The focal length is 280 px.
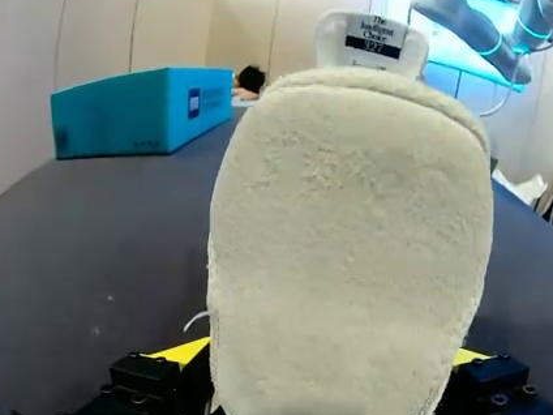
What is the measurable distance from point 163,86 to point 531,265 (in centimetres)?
53.1

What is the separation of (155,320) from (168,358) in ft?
0.24

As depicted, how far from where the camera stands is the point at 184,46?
2.21 metres

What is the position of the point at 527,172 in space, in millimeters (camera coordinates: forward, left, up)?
(1769, -2293, 416)

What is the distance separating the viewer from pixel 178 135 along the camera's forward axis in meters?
0.44

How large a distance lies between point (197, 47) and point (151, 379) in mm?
2875

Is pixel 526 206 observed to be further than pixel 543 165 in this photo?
No

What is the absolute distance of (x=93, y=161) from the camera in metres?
0.41

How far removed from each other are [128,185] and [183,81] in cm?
20.8

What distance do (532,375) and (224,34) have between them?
113.01 inches

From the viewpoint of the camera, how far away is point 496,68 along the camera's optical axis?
18.97 inches

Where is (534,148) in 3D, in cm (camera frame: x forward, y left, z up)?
(164.8, -227.7, 64.5)

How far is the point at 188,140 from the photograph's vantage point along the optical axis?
48.3cm

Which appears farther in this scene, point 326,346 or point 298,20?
point 298,20

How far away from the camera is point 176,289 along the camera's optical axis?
166mm

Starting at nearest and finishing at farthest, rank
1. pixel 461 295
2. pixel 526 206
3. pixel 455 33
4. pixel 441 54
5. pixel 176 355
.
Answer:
pixel 461 295
pixel 176 355
pixel 526 206
pixel 455 33
pixel 441 54

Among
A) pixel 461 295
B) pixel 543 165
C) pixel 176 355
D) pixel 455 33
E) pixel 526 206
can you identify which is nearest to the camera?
pixel 461 295

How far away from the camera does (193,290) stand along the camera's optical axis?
0.17m

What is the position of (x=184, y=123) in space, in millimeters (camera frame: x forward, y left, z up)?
(455, 165, 149)

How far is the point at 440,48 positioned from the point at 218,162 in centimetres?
186.9

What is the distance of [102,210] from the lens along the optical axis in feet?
0.84

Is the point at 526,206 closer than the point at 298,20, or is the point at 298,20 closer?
the point at 526,206

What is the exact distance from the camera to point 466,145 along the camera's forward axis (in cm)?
4.7
